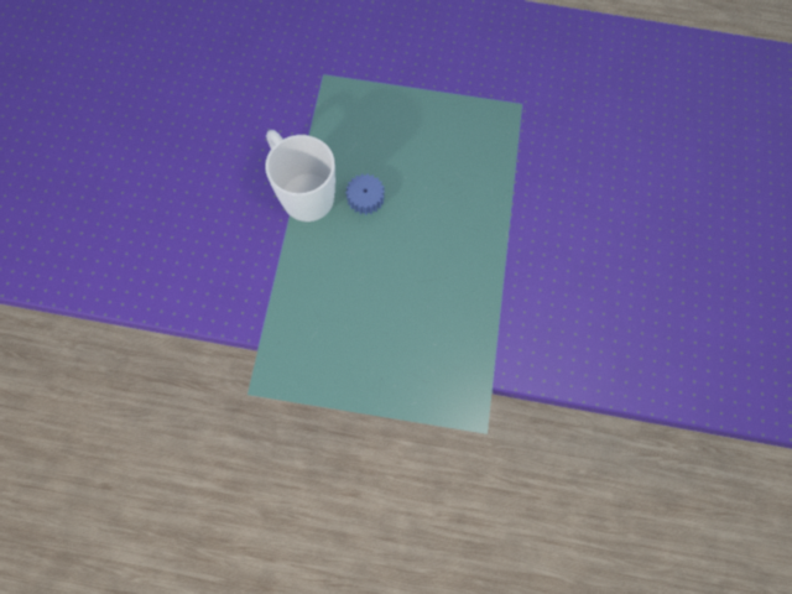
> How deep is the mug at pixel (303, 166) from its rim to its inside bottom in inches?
2.7
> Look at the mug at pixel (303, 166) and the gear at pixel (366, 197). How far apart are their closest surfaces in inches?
0.5
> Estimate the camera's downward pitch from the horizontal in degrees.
72
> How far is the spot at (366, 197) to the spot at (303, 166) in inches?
3.3
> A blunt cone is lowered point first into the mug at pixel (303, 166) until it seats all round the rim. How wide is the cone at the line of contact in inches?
2.7
